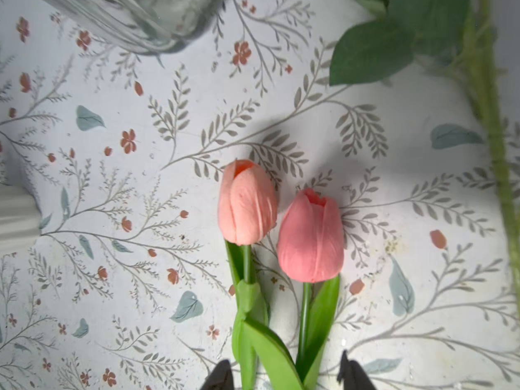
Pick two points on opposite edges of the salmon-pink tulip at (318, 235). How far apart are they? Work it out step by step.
True size ≈ 3.0 cm
Edges: (279, 235), (342, 235)
Apparent size = 342 − 279 = 63 px
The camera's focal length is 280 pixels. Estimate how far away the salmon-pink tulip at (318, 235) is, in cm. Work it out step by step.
Distance from the camera = focal length × true size / apparent size = 280 × 3.0 / 63 = 13.3 cm
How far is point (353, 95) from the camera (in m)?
0.149
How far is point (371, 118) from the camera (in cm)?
14.7
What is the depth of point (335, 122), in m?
0.154
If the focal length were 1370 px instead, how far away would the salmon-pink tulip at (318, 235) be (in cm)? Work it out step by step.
Distance from the camera = focal length × true size / apparent size = 1370 × 3.0 / 63 = 65.2 cm
